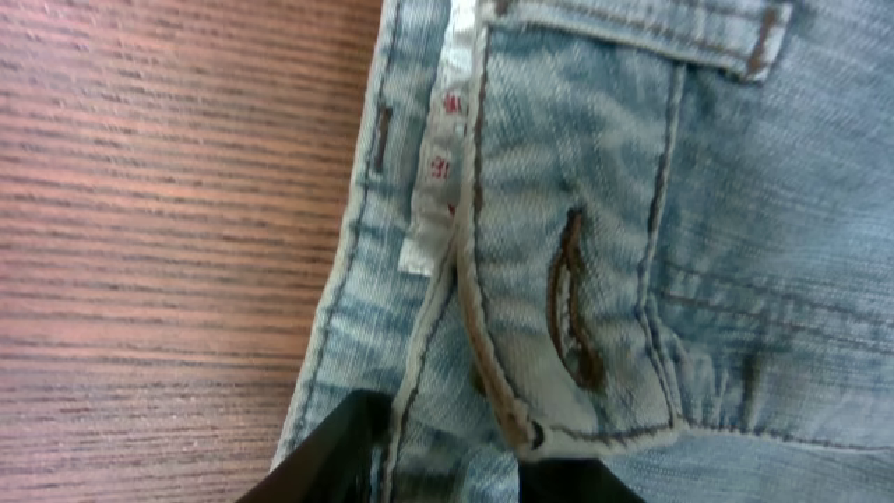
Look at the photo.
Q1. Please estimate how far the denim located at (657,298) lies ahead of the gripper tips along its pointing axis. I need it in centimeters.
A1. The denim located at (657,298): 2.1 centimetres.

Q2. How far vertically does the denim located at (657,298) sit from the gripper's forward line, in the gripper's own frame, in centimeters?
A2. Looks like 1.6 centimetres up.

Q3. For alignment with the denim located at (657,298), would you move the gripper left or right?
A3. right

